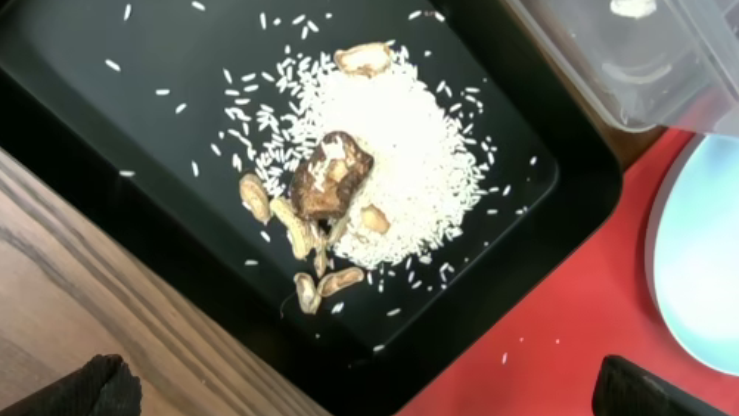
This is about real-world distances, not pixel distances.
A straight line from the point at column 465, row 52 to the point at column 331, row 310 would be 0.153 metres long.
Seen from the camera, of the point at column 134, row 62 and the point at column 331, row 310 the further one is the point at column 331, row 310.
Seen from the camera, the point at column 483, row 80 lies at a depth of 0.245 metres.
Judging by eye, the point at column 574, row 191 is 0.253 metres from the camera.
